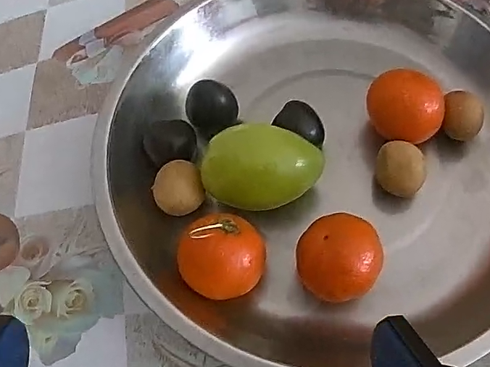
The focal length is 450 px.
**A snug case is made for the steel plate at pixel (x=474, y=250) and another for the green mango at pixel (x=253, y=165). Which case should the gripper reach for to store the green mango, the bigger box or the smaller box? Answer in JSON.**
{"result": "the smaller box"}

**Which of the green mango or the steel plate at pixel (x=474, y=250) would a compact lightbox less easily hold for photographing? Answer in JSON.**
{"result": "the steel plate"}

